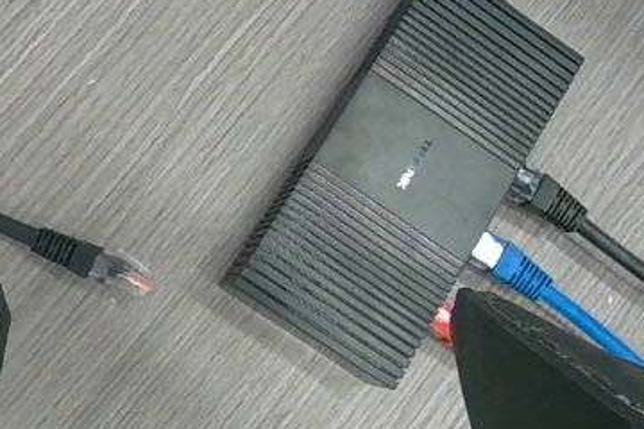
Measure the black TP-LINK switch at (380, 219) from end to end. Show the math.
Real size ≈ 13.8 cm
Edges: (306, 337), (514, 10)
Size in pixels = √((514 − 306)² + (337 − 10)²) = 388 px
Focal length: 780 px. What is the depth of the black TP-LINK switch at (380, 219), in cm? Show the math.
Distance = focal length × real size / size in pixels = 780 × 13.8 / 388 = 27.7 cm
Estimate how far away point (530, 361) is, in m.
0.111
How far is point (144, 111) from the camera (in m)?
0.278
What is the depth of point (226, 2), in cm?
28.7
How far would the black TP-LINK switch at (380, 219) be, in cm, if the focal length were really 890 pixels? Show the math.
Distance = focal length × real size / size in pixels = 890 × 13.8 / 388 = 31.7 cm
